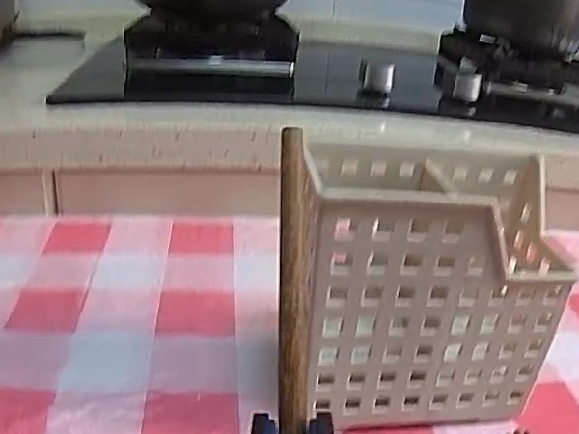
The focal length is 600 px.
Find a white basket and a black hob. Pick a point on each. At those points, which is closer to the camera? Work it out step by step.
White basket: pixel (437, 282), depth ≈ 28.2 cm
Black hob: pixel (324, 77), depth ≈ 69.7 cm
Depths: 28.2 < 69.7
Closer to the camera: white basket
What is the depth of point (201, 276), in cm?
47.0
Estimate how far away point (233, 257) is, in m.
0.499
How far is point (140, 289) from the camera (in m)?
0.448
